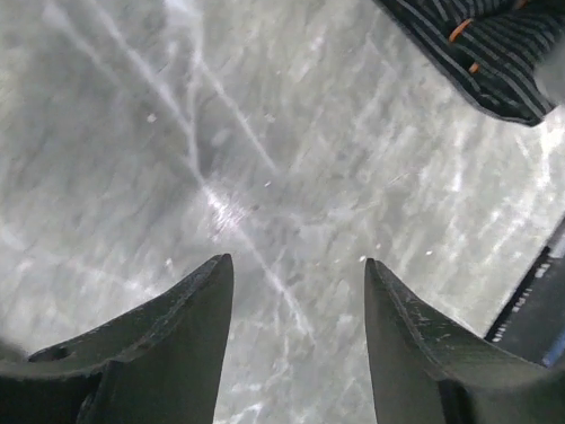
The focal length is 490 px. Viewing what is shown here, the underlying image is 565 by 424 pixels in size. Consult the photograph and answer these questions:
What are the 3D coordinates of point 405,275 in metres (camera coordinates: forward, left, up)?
(0.270, -0.069, -0.036)

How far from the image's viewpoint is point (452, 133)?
0.259 metres

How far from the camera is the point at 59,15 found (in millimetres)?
179

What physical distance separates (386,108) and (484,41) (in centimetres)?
5.4

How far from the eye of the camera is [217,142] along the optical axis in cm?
21.2

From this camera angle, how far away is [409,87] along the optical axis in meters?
0.241

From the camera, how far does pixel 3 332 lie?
0.198 m

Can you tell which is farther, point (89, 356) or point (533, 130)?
point (533, 130)

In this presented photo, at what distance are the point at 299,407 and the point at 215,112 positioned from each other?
0.162m

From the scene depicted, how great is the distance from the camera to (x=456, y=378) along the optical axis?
0.060m

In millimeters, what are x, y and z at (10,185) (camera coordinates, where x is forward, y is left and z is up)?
(187, 100, 10)

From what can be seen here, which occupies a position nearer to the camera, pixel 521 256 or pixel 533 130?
pixel 533 130

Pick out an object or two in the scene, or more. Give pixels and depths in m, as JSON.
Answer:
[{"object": "underwear", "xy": [474, 6], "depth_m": 0.220}]

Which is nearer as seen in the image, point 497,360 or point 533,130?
point 497,360

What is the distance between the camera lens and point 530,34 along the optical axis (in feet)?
0.701

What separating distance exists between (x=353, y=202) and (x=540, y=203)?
140mm

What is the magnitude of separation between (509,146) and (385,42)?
0.345 ft

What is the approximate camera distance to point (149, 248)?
212 millimetres
